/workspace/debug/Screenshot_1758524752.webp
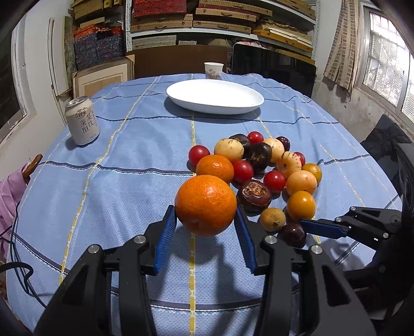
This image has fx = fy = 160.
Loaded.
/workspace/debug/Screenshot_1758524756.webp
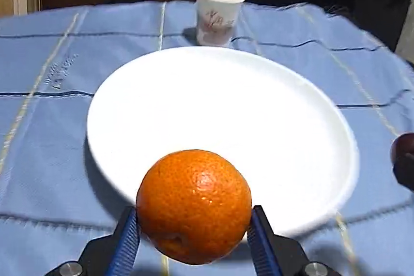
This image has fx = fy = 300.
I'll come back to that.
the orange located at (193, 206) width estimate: 4.3 centimeters
